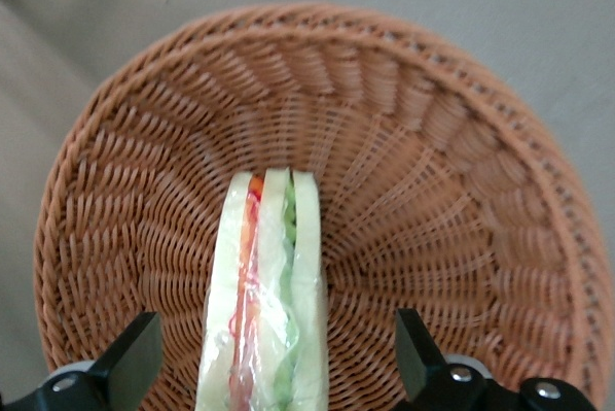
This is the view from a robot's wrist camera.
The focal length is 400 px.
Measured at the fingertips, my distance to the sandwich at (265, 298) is 13 mm.
